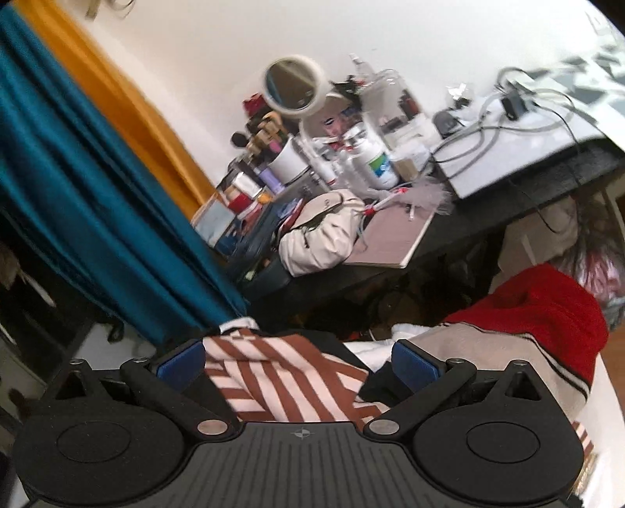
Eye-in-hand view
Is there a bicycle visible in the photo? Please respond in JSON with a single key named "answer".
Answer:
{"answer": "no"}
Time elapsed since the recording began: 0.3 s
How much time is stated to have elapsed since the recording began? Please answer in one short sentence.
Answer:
The stated elapsed time is 0.3 s.
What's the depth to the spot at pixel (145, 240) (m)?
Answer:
0.614 meters
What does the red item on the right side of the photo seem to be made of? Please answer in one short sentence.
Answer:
It seems to be made of soft fabric.
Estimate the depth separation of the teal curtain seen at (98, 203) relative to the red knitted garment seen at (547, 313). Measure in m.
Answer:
0.190 meters
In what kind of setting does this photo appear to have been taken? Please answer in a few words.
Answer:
A cluttered indoor room
